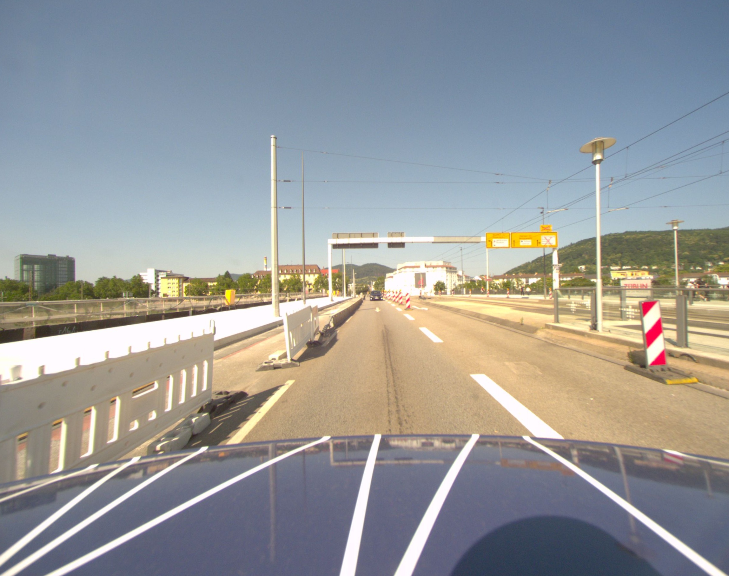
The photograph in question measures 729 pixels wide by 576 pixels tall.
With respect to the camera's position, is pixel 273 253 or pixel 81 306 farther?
pixel 273 253

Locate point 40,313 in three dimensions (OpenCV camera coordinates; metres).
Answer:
(-10.31, 0.82, 9.74)

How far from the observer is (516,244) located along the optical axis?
116 ft

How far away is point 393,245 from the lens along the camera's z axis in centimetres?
3670

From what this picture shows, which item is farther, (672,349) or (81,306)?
(81,306)

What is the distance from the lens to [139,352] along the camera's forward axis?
25.1ft

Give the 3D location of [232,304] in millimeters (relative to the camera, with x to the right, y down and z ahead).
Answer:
(-9384, 1192, 21191)

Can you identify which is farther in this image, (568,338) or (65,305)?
(65,305)

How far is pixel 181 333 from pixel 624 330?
46.2ft

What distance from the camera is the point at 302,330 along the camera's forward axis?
7.15 m

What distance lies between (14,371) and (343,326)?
29.8ft

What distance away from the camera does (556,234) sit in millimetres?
35122

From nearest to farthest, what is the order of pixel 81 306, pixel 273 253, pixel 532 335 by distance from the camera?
1. pixel 532 335
2. pixel 81 306
3. pixel 273 253

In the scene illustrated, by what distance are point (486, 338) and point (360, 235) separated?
29.5 meters

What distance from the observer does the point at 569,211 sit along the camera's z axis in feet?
48.7

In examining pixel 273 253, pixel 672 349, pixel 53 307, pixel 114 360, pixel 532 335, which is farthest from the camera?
pixel 273 253

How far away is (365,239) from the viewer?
118 ft

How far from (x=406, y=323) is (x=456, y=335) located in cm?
387

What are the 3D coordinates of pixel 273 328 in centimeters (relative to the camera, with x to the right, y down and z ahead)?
(-403, 181, 1313)

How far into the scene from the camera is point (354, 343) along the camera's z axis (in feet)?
29.3

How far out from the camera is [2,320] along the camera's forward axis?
8743mm

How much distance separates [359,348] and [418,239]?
29.5 meters

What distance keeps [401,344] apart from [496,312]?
28.8ft
